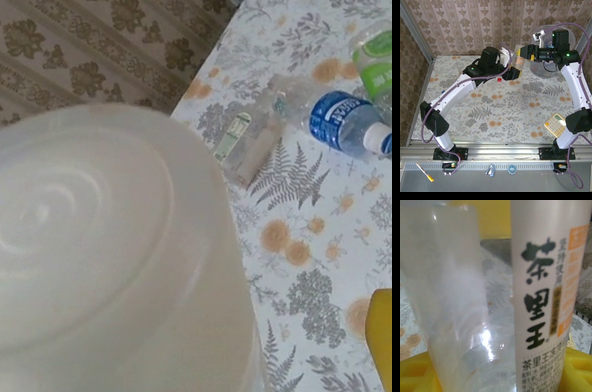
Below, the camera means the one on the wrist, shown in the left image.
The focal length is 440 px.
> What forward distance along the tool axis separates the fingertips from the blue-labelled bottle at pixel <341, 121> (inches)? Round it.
15 in from the fingertips.
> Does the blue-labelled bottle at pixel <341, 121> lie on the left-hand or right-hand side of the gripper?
I'd say right.
